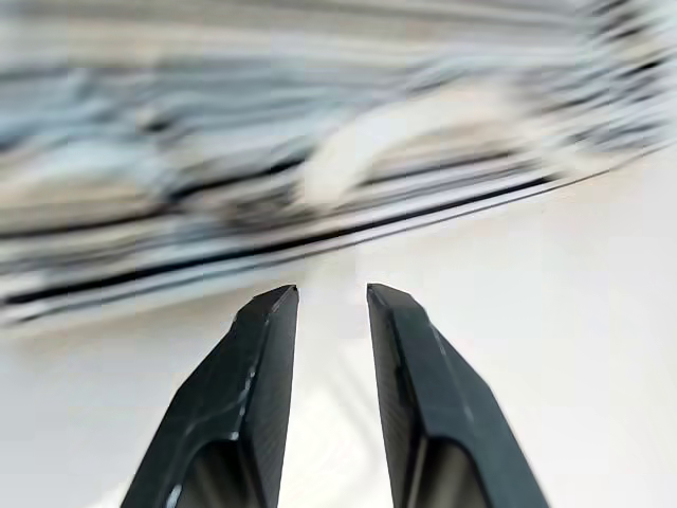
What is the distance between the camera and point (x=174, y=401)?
I'd say 5.9 centimeters.
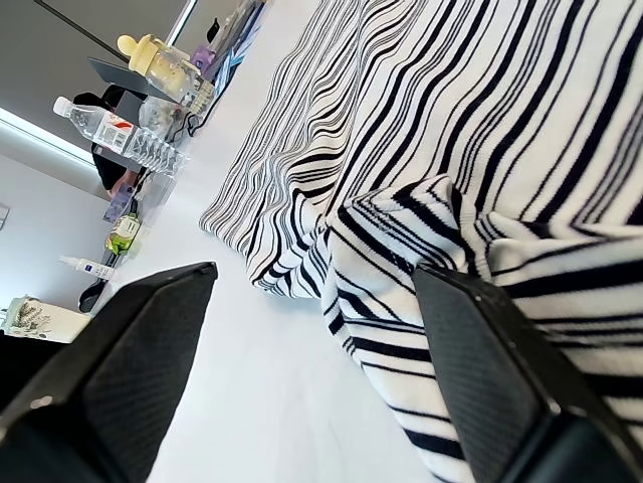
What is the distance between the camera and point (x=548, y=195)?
I'd say 9.8 centimeters.
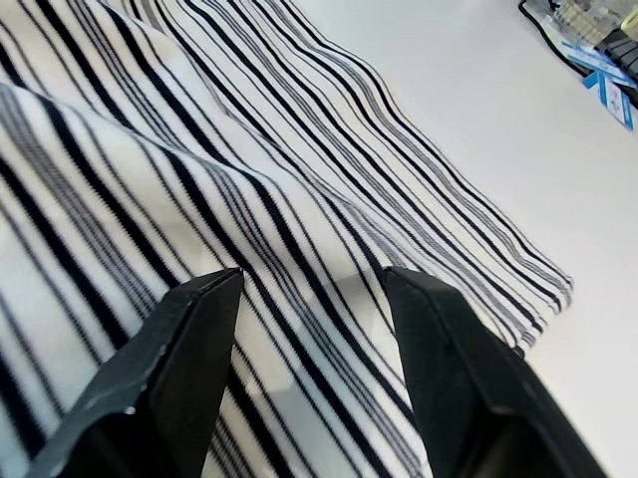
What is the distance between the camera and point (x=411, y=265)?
I'd say 12.6 centimeters.
